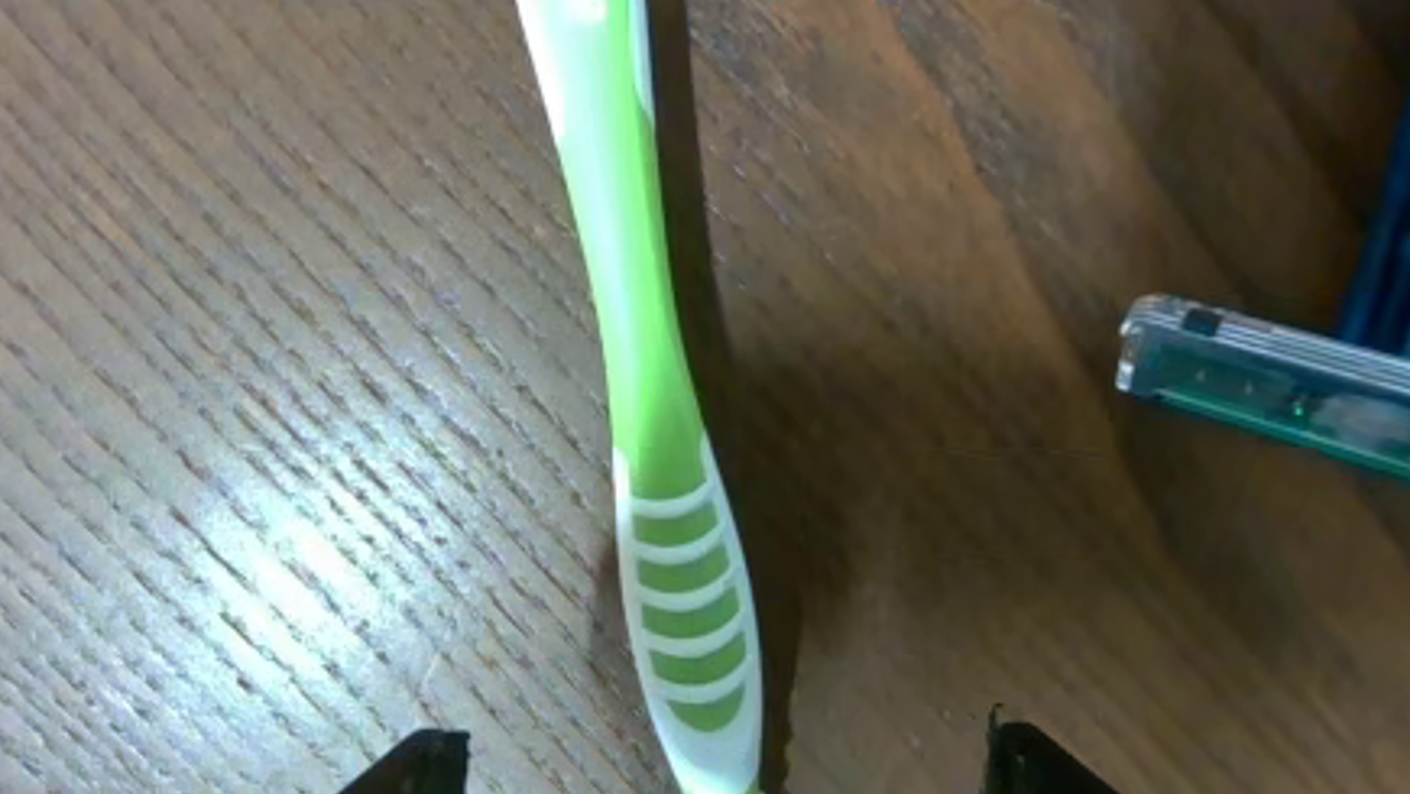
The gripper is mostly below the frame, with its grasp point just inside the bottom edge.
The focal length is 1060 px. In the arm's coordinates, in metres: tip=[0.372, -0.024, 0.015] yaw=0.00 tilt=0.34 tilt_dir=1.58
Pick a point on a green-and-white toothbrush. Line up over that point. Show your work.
Green-and-white toothbrush: pixel (705, 653)
Going straight down, the gripper lands at: (694, 727)
Gap right in the image ~ 0.001 m
Gap up in the image ~ 0.008 m
Image right, in the arm's axes = (cos(yaw), sin(yaw)) = (cos(0.00), sin(0.00)) = (1.000, 0.000)
Image up, in the arm's axes = (-sin(yaw), cos(yaw)) = (0.000, 1.000)
Move = gap right * image right + gap up * image up = 0.001 * (1.000, 0.000) + 0.008 * (0.000, 1.000) = (0.001, 0.008) m
Target = tip + move = (0.372, -0.024) + (0.001, 0.008) = (0.373, -0.016) m
Distance to move = sqrt(0.001**2 + 0.008**2) = 0.008 m
Lined up already (within 0.02 m)? 0.008 < 0.02, so yes
